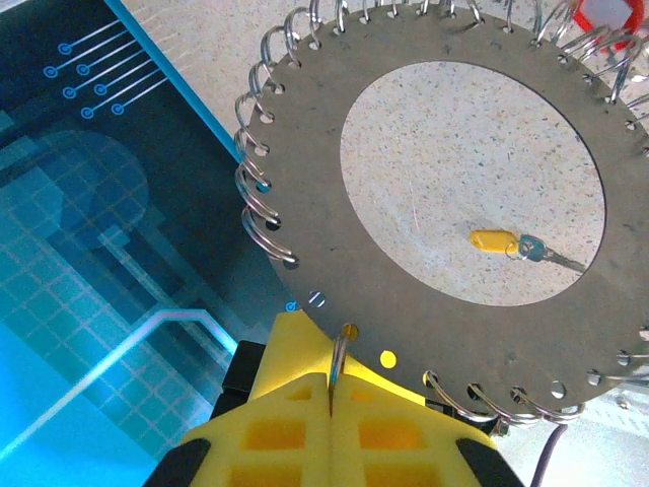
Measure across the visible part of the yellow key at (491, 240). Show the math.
Physical span ≈ 4.4 cm
Edge pixels: (469, 240), (517, 242)
Span in pixels = √((517 - 469)² + (242 - 240)²) = 48 px
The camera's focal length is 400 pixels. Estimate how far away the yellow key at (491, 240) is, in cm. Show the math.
Depth = focal length × physical span / span in pixels = 400 × 4.4 / 48 = 36.7 cm
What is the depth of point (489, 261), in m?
0.370
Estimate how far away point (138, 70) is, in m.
0.639
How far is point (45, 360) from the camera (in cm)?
56.0
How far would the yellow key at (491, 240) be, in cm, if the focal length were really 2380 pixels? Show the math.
Depth = focal length × physical span / span in pixels = 2380 × 4.4 / 48 = 218.2 cm
